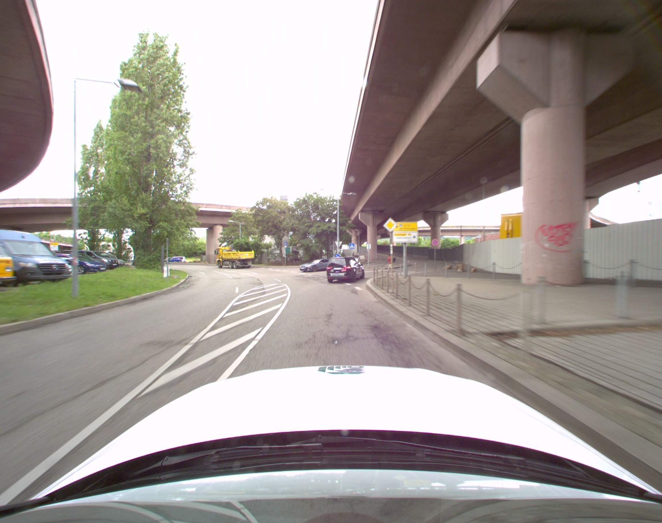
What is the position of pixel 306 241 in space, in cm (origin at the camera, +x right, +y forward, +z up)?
(-398, 4593, 320)

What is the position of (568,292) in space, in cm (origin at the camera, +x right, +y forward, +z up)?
(759, 881, -97)

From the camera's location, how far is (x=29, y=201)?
167 ft

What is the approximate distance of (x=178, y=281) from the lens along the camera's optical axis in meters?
21.4

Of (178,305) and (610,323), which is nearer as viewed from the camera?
(610,323)

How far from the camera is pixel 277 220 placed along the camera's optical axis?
146 feet

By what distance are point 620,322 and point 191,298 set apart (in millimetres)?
13865

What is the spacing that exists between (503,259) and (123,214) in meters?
37.1

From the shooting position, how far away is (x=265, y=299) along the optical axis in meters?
11.8

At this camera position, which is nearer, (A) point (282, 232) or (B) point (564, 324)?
(B) point (564, 324)

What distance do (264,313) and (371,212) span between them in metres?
54.4

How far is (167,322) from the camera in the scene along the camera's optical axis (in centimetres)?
764

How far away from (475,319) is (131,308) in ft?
36.5

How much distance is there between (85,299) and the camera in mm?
10314

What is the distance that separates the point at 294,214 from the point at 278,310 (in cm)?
3943

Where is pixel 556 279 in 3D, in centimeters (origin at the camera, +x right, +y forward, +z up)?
(852, 1040, -66)

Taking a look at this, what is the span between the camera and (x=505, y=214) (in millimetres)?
21765

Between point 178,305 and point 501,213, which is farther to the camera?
point 501,213

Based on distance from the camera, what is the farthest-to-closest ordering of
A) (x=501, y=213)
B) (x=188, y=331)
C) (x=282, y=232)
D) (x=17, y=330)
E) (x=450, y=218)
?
(x=450, y=218)
(x=282, y=232)
(x=501, y=213)
(x=17, y=330)
(x=188, y=331)

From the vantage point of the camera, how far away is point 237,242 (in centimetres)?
5228

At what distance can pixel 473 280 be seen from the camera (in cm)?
1430

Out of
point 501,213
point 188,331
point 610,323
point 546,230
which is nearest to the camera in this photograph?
point 610,323

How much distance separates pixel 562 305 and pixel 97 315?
13274 mm
